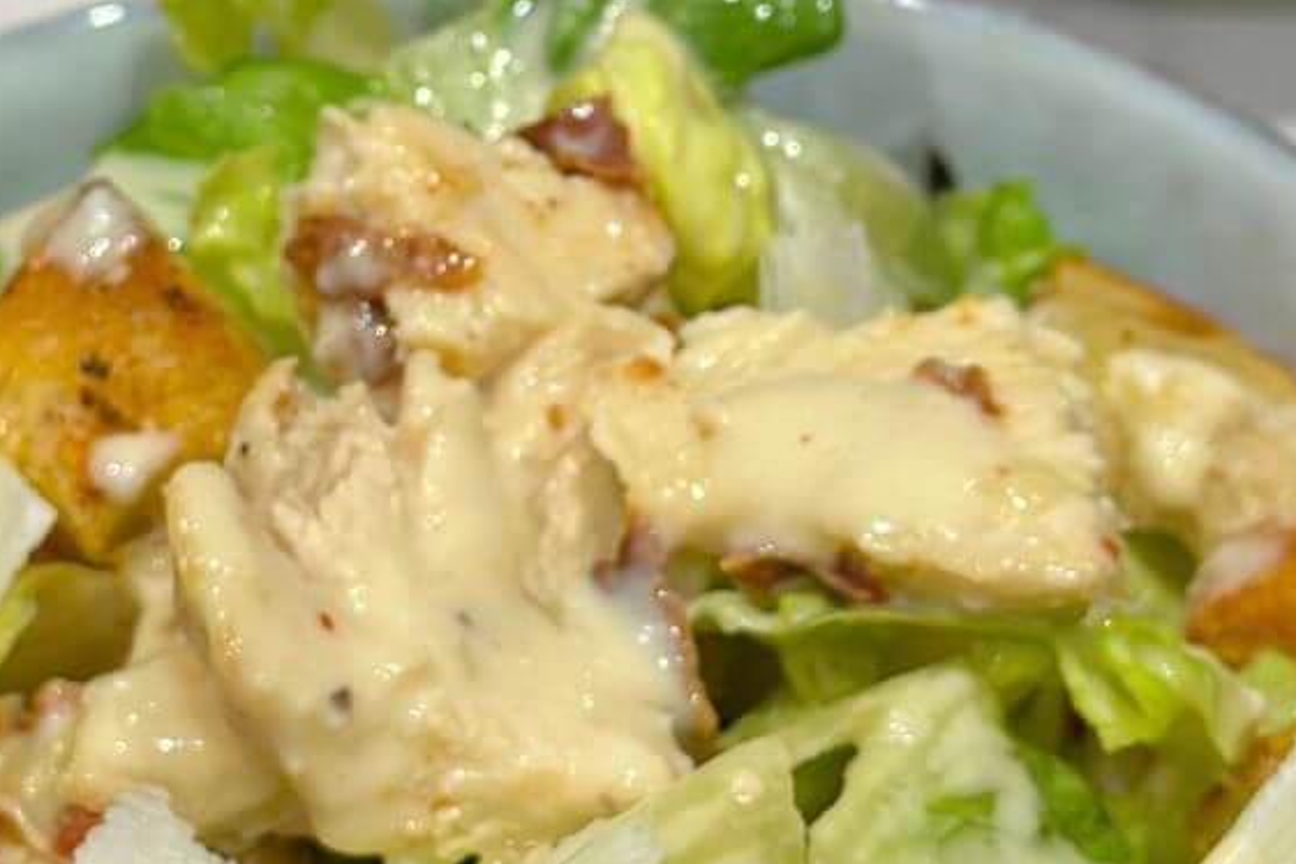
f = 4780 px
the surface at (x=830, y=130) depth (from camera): 0.406 m.
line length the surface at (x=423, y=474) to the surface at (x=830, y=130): 0.072 m.
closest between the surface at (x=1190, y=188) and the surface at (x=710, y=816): The surface at (x=710, y=816).
